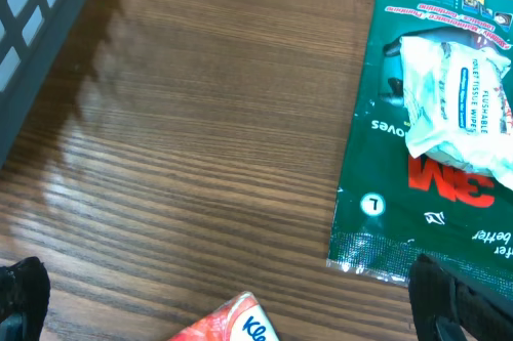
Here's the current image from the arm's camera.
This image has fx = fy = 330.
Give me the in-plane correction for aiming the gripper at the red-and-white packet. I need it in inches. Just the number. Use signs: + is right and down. 0.0, 3.2
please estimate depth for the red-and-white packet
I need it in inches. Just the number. 6.8
